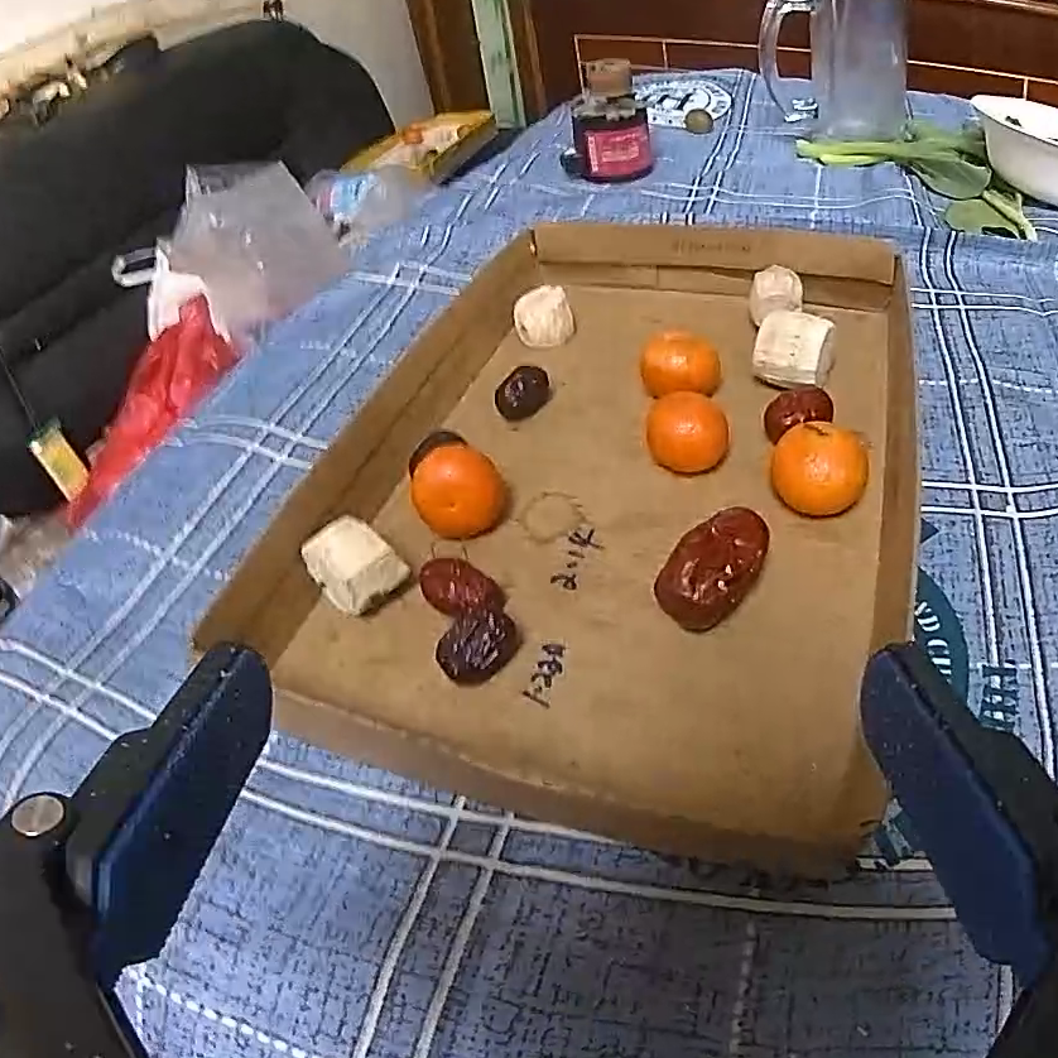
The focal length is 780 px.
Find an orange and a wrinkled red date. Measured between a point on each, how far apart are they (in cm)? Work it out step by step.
Orange: at (820, 470), depth: about 26.0 cm
Wrinkled red date: at (455, 590), depth: about 25.1 cm
Difference in the image plane: about 13.1 cm
Depth difference = 26.0 - 25.1 = 0.9 cm
Distance = sqrt(difference in the image plane^2 + depth difference^2) = sqrt(13.1^2 + 0.9^2) = 13.1 cm
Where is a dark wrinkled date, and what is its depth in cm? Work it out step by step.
Pixel: (713, 567)
Edges: (680, 539), (747, 592)
Span in pixels = sqrt((747 - 680)^2 + (592 - 539)^2) = 85 px
Physical span: about 2.7 cm
Depth = focal length * physical span / span in pixels = 780 * 2.7 / 85 = 24.8 cm
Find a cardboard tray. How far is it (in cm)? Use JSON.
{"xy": [721, 744], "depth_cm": 20.9}
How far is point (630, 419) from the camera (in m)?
0.332
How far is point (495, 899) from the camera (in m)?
0.179
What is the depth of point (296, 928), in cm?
16.8
